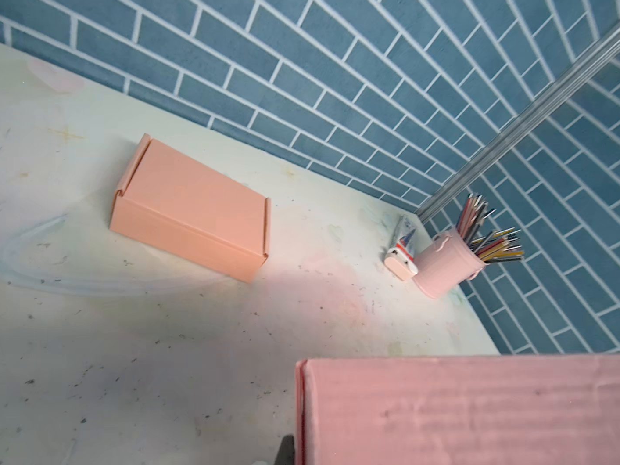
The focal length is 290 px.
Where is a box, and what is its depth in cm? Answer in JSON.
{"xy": [181, 207], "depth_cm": 29.6}
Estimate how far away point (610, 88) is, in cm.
61.2
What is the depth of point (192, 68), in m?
0.439
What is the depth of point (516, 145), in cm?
73.5
